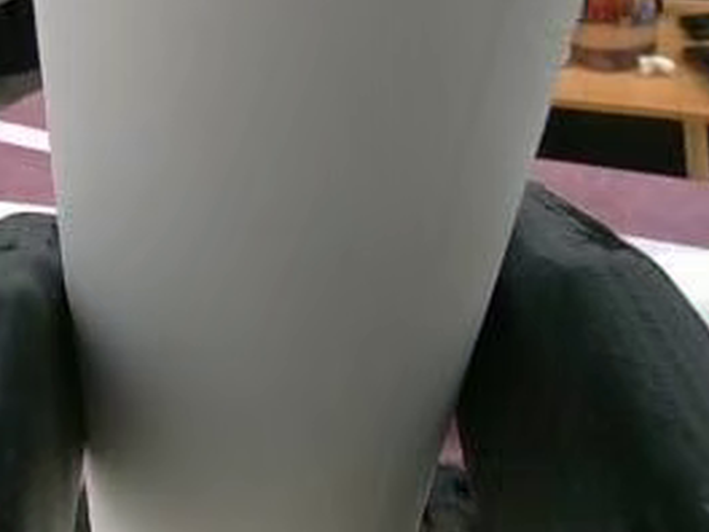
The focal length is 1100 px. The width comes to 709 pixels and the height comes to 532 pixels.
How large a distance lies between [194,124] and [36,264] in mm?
22

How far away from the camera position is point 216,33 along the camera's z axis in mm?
62

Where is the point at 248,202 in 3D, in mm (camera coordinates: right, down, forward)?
(-7, -4, 68)

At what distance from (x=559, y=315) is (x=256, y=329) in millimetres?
20

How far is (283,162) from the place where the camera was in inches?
2.60

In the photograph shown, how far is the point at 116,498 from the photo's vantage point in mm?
92

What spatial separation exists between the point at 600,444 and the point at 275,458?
2.5cm

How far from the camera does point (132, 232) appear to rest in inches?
2.83

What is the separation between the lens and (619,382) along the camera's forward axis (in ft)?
0.23

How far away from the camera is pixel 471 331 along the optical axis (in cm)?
8.3

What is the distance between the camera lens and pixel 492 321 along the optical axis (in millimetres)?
85

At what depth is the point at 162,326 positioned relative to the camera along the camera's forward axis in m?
0.08

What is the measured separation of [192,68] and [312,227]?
13 millimetres

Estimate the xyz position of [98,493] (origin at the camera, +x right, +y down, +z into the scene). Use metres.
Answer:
(-0.022, 0.020, 0.095)

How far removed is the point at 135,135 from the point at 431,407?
0.03 m

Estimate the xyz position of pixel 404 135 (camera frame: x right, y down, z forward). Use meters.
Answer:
(0.003, -0.008, 0.067)

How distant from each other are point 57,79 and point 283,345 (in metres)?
0.02

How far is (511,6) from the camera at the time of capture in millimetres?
65
